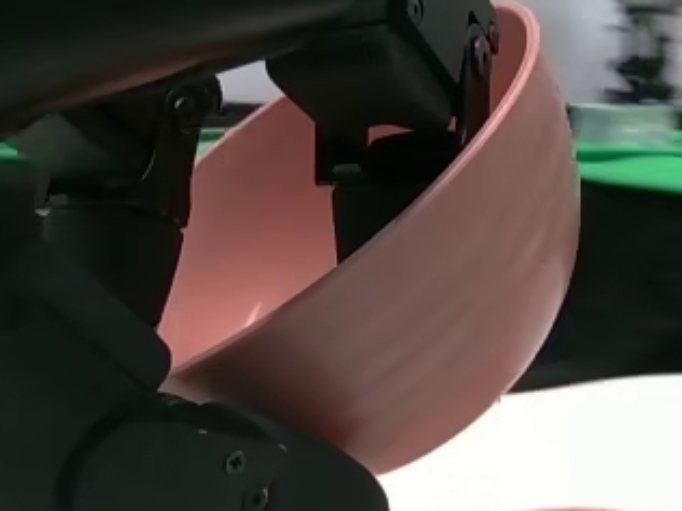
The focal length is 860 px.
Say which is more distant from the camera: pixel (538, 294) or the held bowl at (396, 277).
pixel (538, 294)
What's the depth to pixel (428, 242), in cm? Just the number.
12.2
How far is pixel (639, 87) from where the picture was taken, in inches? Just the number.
52.7
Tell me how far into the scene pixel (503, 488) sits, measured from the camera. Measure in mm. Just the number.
401
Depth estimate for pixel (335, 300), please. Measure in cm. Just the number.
12.0
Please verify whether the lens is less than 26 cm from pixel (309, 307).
yes
